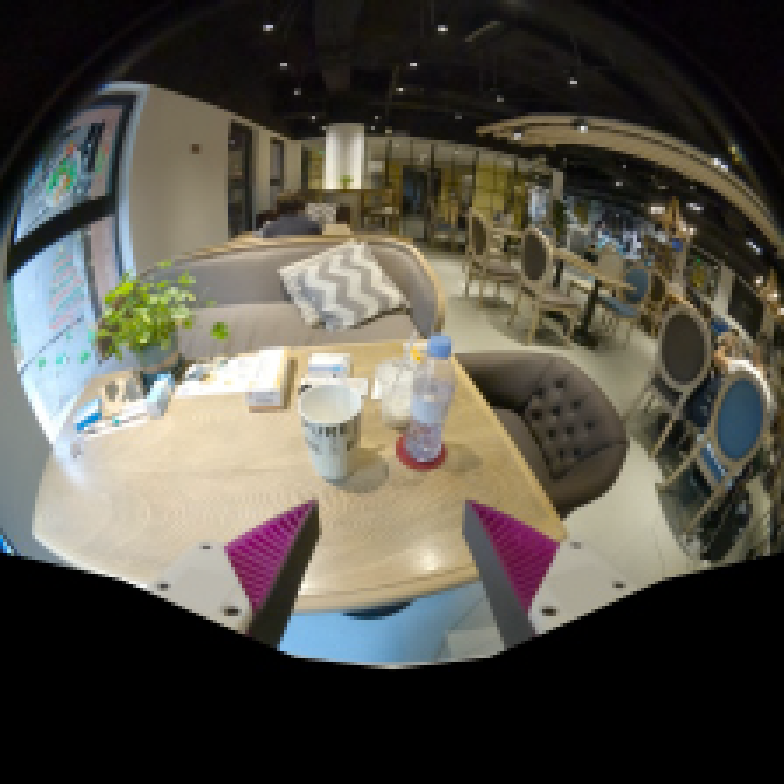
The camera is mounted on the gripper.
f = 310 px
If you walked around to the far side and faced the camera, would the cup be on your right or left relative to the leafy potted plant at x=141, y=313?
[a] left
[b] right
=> a
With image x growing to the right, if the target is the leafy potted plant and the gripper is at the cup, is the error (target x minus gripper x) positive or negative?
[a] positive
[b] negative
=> b
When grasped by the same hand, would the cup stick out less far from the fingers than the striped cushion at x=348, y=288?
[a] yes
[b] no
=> a
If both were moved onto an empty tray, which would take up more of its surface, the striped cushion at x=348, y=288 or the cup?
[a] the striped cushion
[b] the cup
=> a
